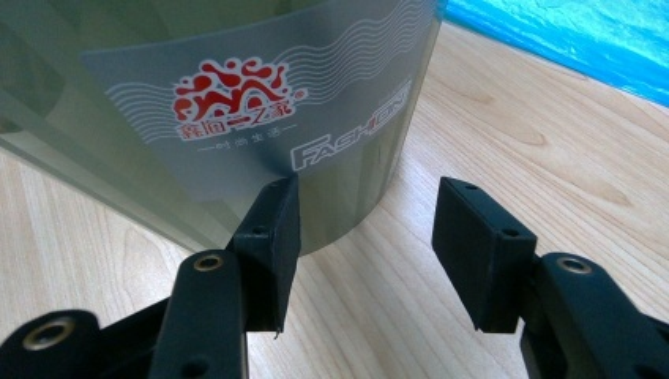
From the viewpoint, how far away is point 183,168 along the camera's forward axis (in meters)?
0.086

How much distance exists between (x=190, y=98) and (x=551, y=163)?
0.196 metres

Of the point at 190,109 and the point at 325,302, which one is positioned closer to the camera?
the point at 190,109

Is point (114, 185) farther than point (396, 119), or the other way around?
point (396, 119)

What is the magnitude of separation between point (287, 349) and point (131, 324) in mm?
104

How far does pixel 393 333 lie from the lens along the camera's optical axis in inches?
6.05

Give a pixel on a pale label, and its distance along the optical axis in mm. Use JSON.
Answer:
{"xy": [261, 111], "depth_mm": 75}

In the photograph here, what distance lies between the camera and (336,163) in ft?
0.359

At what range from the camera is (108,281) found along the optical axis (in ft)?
0.582

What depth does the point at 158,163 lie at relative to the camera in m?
0.082

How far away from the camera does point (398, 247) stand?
0.572 feet

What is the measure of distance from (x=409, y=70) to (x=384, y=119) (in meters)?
0.017

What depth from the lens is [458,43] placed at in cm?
24.9

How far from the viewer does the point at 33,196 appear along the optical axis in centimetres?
20.9

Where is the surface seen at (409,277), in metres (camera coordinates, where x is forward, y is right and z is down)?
(0.166, 0.037, 0.043)

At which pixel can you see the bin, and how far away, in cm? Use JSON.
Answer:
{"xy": [237, 103], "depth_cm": 7.1}

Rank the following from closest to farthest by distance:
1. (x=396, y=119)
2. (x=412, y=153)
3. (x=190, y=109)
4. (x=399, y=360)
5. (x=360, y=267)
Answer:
(x=190, y=109) < (x=396, y=119) < (x=399, y=360) < (x=360, y=267) < (x=412, y=153)

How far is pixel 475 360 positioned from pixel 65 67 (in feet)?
0.547

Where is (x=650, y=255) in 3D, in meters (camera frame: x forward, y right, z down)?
(0.162, 0.151, 0.031)
